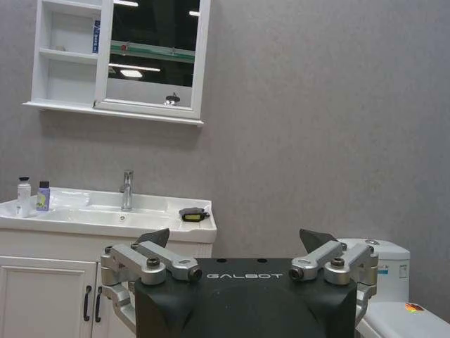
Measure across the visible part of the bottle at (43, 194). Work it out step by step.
True size ~ 12.6 cm
Endpoints: (42, 211), (44, 181)
Size in pixels = sqrt((44 - 42)**2 + (211 - 181)**2) = 30 px
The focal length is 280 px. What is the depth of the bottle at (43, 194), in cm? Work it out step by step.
Distance = focal length * true size / size in pixels = 280 * 12.6 / 30 = 117.6 cm
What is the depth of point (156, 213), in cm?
129.1
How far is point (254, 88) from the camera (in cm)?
135.7
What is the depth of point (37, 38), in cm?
118.5
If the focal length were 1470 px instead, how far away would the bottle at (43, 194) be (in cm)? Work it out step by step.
Distance = focal length * true size / size in pixels = 1470 * 12.6 / 30 = 617.4 cm
